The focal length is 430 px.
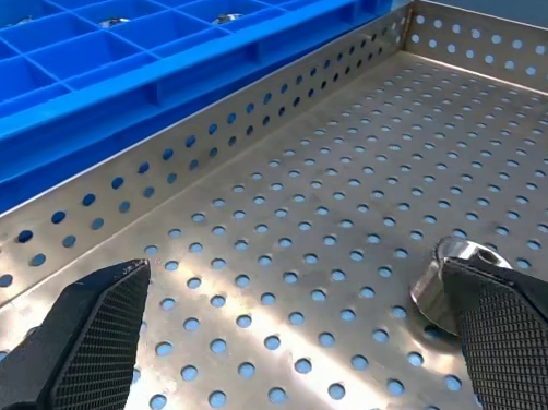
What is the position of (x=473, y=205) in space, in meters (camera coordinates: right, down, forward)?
(0.111, 0.000, 0.248)

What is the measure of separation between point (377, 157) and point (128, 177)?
156mm

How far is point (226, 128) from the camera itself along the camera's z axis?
0.834ft

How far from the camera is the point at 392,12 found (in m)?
0.35

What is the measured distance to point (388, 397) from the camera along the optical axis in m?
0.17

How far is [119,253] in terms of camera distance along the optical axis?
0.21 meters

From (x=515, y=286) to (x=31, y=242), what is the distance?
18.3 cm

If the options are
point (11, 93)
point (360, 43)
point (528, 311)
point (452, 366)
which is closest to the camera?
point (528, 311)

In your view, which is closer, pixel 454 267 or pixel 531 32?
pixel 454 267

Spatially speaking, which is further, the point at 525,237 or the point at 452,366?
the point at 525,237

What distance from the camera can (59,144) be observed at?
0.689 ft

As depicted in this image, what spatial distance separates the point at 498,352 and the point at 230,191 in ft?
0.61

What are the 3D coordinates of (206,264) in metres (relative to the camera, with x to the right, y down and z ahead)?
(-0.033, 0.029, 0.210)

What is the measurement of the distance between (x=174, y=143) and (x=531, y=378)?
0.19m

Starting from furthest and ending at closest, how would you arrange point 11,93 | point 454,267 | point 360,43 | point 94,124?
point 360,43
point 11,93
point 94,124
point 454,267

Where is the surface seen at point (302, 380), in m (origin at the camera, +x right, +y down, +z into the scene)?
(0.011, 0.069, 0.168)

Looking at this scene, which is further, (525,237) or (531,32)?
(531,32)

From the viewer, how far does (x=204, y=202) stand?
24.3 centimetres

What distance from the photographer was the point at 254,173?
265 mm

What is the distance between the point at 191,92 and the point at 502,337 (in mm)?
217

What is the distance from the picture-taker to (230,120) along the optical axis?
25.5 cm

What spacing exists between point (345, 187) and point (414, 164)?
0.05m

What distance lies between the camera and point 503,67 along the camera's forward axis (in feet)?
1.16
